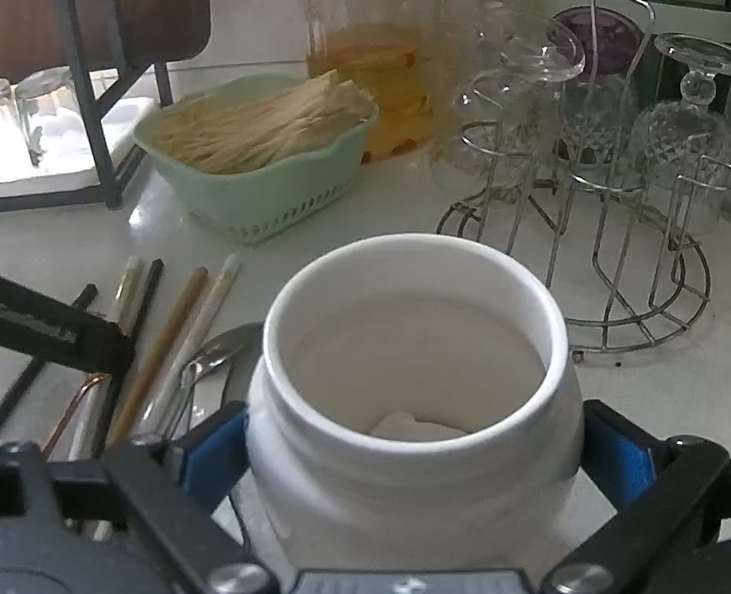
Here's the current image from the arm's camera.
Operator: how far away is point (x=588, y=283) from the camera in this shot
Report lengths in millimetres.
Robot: 319 mm
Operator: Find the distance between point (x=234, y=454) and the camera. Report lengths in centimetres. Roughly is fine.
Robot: 12 cm
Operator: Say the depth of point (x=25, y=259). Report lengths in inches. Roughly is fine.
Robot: 15 in
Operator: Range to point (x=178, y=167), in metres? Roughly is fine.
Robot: 0.32 m
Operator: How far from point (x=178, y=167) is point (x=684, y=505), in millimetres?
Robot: 314 mm
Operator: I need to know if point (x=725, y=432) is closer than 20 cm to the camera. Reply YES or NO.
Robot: NO
